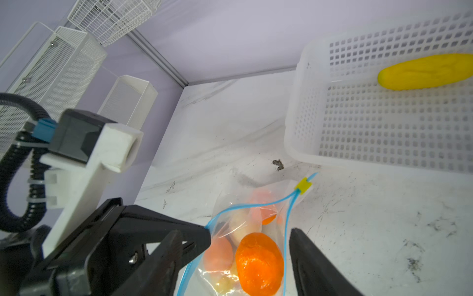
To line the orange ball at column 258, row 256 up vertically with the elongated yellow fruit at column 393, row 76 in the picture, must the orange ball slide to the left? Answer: no
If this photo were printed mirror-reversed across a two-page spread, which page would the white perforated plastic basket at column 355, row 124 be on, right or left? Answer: left
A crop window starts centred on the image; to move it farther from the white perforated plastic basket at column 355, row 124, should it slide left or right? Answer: left
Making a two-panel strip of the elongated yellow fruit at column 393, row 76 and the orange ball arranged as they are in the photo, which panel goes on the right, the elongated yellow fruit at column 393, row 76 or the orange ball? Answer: the elongated yellow fruit
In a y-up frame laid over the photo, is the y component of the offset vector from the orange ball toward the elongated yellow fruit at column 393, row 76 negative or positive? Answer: positive
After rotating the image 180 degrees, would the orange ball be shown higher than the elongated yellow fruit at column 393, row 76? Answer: yes
